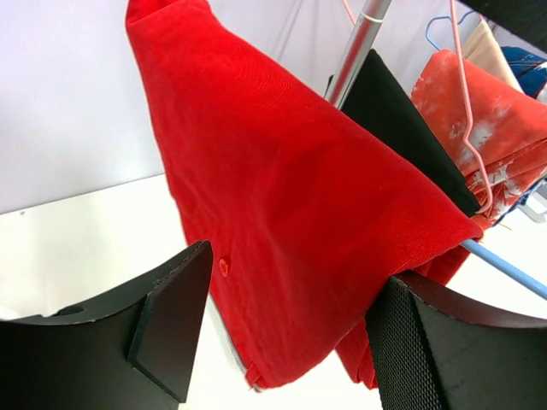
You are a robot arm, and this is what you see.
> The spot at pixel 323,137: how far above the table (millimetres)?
Approximately 396 millimeters
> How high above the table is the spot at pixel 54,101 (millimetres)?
Approximately 185 millimeters
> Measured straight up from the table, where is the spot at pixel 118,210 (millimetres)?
Approximately 0 millimeters
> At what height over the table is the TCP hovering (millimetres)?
Approximately 346 millimeters
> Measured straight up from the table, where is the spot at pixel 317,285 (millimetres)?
Approximately 361 millimeters
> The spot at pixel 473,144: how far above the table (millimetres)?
Approximately 203 millimeters
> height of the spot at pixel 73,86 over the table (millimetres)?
Approximately 202 millimeters
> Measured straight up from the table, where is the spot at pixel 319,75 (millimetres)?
Approximately 158 millimeters
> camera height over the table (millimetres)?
Approximately 471 millimeters
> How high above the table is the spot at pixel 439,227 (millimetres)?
Approximately 392 millimeters
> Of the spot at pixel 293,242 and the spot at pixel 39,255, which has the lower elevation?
The spot at pixel 39,255
